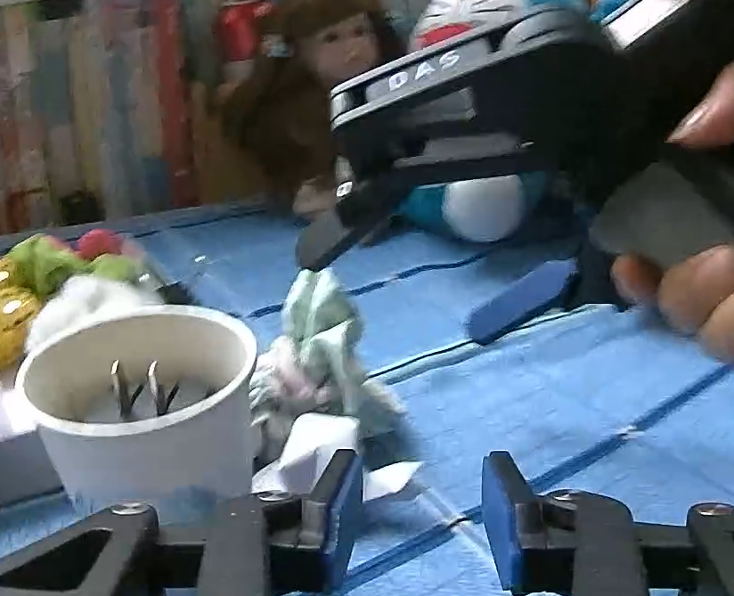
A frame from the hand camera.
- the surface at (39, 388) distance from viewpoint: 199 millimetres
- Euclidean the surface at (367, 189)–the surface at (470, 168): 35 millimetres
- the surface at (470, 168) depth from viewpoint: 208 millimetres
